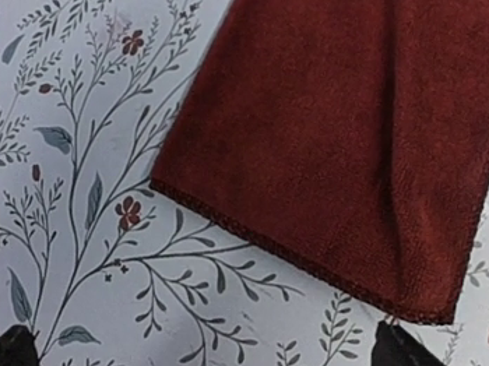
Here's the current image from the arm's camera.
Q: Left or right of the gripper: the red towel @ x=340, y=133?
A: right
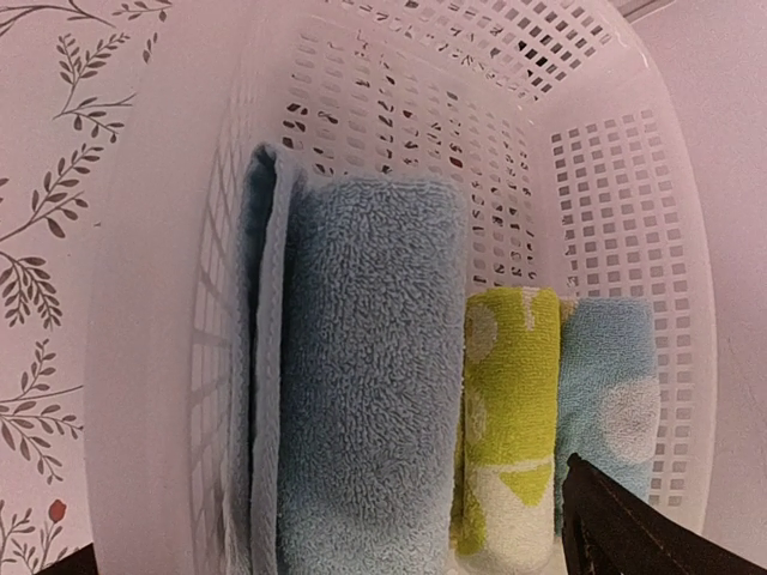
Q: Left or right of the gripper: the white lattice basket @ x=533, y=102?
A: right
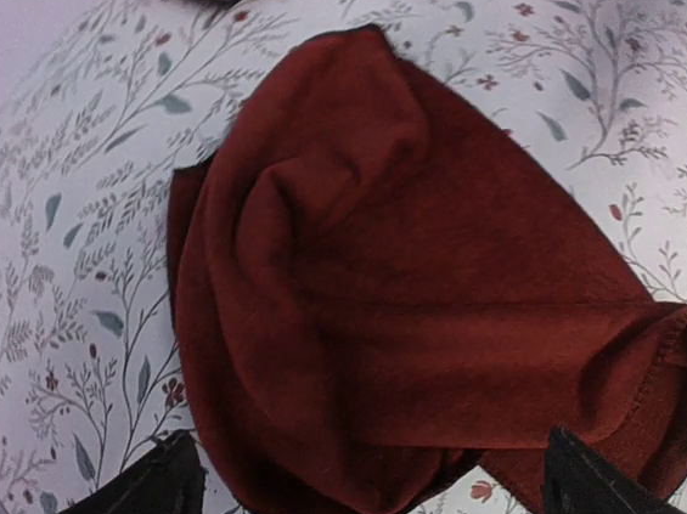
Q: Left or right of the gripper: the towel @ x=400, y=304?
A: right
